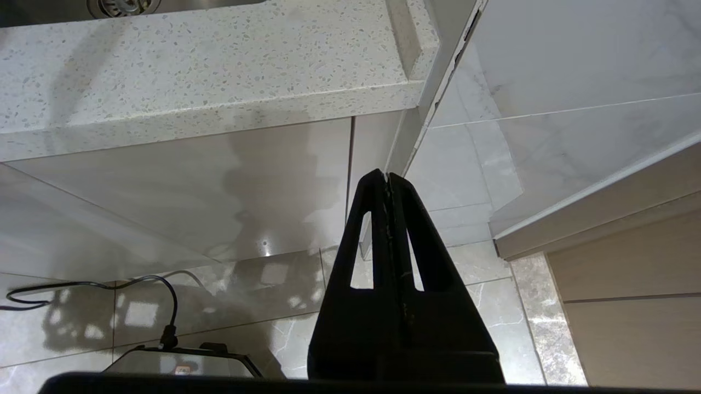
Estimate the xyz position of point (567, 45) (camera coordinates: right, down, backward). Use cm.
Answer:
(15.3, -11.0, -24.8)

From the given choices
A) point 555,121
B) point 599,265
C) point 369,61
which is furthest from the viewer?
point 599,265

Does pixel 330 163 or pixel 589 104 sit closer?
pixel 589 104

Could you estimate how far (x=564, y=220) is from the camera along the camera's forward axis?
792mm

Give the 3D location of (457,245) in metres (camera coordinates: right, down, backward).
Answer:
(0.325, 0.142, -1.092)

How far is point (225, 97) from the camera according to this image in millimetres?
275

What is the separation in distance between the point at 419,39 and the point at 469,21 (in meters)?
0.05

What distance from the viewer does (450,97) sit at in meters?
0.28

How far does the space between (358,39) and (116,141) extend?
0.718ft

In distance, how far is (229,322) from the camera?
1.01 m

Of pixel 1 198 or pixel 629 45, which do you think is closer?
pixel 629 45

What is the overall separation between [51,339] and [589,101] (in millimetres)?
1372

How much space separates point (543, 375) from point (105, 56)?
4.037 feet

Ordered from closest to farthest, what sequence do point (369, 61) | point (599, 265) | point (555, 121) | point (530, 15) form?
point (530, 15) → point (369, 61) → point (555, 121) → point (599, 265)

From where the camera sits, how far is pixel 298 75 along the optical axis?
0.28 metres

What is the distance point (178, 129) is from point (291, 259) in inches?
31.01

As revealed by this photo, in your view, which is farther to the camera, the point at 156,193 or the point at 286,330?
the point at 286,330

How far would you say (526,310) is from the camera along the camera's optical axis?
1.06 m

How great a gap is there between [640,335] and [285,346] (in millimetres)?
892

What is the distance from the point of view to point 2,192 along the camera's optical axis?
0.37 m

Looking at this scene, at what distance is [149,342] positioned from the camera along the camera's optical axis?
100.2 cm

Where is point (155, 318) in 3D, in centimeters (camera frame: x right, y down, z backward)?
(-57.1, 34.3, -101.1)

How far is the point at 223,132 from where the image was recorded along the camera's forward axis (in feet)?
0.99
